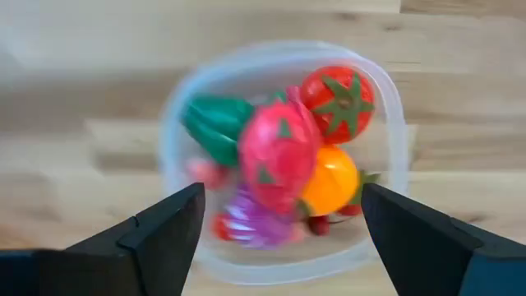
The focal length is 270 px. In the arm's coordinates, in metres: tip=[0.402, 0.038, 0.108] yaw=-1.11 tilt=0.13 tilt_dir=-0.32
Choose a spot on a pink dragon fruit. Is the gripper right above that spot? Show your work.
Pink dragon fruit: at (278, 156)
Going straight down, the gripper lands at: (275, 164)
Offset right in the image ≈ 0.001 m
Offset up in the image ≈ 0.004 m
Image right, in the arm's axes = (cos(yaw), sin(yaw)) = (cos(-1.11), sin(-1.11)) = (0.445, -0.896)
Image up, in the arm's axes = (-sin(yaw), cos(yaw)) = (0.896, 0.445)
Move = offset right × image right + offset up × image up = 0.001 × (0.445, -0.896) + 0.004 × (0.896, 0.445) = (0.004, 0.001) m
Goal = tip + move = (0.402, 0.038) + (0.004, 0.001) = (0.406, 0.039) m
Distance to move = √(0.004² + 0.001²) = 0.004 m
Lined up (within 0.02 m)? 0.004 < 0.02, so yes
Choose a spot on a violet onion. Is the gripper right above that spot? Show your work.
Violet onion: at (250, 222)
Going straight down, the gripper lands at: (275, 164)
Offset right in the image ≈ -0.015 m
Offset up in the image ≈ -0.053 m
Image right, in the arm's axes = (cos(yaw), sin(yaw)) = (cos(-1.11), sin(-1.11)) = (0.445, -0.896)
Image up, in the arm's axes = (-sin(yaw), cos(yaw)) = (0.896, 0.445)
Move = offset right × image right + offset up × image up = -0.015 × (0.445, -0.896) + (-0.053) × (0.896, 0.445) = (-0.054, -0.010) m
Goal = tip + move = (0.402, 0.038) + (-0.054, -0.010) = (0.348, 0.028) m
Distance to move = √((-0.054)² + (-0.010)²) = 0.055 m
Lined up (within 0.02 m)? 0.055 ≥ 0.02, so no
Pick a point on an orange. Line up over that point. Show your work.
Orange: at (329, 181)
Going straight down, the gripper lands at: (275, 164)
Offset right in the image ≈ 0.041 m
Offset up in the image ≈ -0.021 m
Image right, in the arm's axes = (cos(yaw), sin(yaw)) = (cos(-1.11), sin(-1.11)) = (0.445, -0.896)
Image up, in the arm's axes = (-sin(yaw), cos(yaw)) = (0.896, 0.445)
Move = offset right × image right + offset up × image up = 0.041 × (0.445, -0.896) + (-0.021) × (0.896, 0.445) = (-0.001, -0.046) m
Goal = tip + move = (0.402, 0.038) + (-0.001, -0.046) = (0.401, -0.008) m
Distance to move = √((-0.001)² + (-0.046)²) = 0.046 m
Lined up already (within 0.02 m)? 0.046 ≥ 0.02, so no
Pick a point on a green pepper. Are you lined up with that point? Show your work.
Green pepper: at (215, 124)
Going straight down, the gripper lands at: (275, 164)
Offset right in the image ≈ -0.037 m
Offset up in the image ≈ 0.018 m
Image right, in the arm's axes = (cos(yaw), sin(yaw)) = (cos(-1.11), sin(-1.11)) = (0.445, -0.896)
Image up, in the arm's axes = (-sin(yaw), cos(yaw)) = (0.896, 0.445)
Move = offset right × image right + offset up × image up = -0.037 × (0.445, -0.896) + 0.018 × (0.896, 0.445) = (0.000, 0.041) m
Goal = tip + move = (0.402, 0.038) + (0.000, 0.041) = (0.402, 0.079) m
Distance to move = √(0.000² + 0.041²) = 0.041 m
Lined up (within 0.02 m)? 0.041 ≥ 0.02, so no
